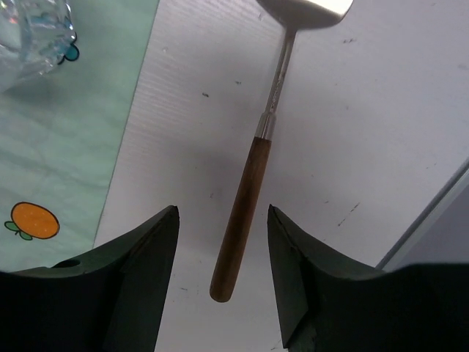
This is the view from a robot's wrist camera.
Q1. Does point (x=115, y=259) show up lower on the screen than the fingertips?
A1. yes

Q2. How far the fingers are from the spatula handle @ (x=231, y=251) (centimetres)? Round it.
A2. approximately 3 centimetres

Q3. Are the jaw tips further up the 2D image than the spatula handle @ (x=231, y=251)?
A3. yes

